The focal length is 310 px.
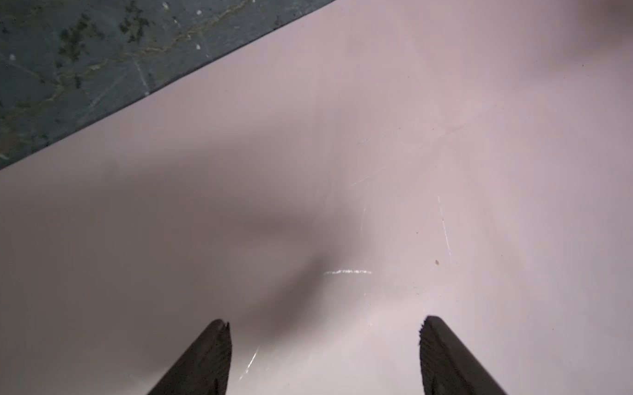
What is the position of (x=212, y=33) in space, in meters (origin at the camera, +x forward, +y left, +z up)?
(0.116, 0.040, 0.060)

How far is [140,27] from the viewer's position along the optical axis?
11.1 centimetres

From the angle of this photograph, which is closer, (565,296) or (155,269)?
(155,269)

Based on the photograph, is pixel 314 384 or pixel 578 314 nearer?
pixel 314 384

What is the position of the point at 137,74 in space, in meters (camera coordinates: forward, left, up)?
(0.112, 0.065, 0.042)

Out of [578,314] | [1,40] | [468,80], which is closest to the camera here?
[1,40]

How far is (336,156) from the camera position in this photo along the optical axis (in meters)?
0.13

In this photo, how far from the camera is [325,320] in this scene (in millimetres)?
133

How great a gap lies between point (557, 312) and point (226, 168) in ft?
0.57

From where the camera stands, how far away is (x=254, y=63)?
0.12m

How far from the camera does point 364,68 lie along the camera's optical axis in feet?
0.43

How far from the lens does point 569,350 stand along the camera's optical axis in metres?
0.16

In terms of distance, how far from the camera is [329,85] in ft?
0.42

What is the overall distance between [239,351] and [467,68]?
6.00 inches

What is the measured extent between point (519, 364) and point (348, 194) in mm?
118

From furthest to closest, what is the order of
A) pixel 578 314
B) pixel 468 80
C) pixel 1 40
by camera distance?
pixel 578 314 → pixel 468 80 → pixel 1 40

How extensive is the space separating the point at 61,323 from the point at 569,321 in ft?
0.73

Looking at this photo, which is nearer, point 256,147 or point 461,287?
point 256,147

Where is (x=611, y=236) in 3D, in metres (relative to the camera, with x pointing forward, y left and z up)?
(0.166, -0.161, -0.019)

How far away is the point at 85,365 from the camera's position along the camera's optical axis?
0.378ft

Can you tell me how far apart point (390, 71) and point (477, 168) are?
0.06 meters

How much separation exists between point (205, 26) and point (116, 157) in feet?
0.18

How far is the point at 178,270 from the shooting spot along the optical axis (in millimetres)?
119
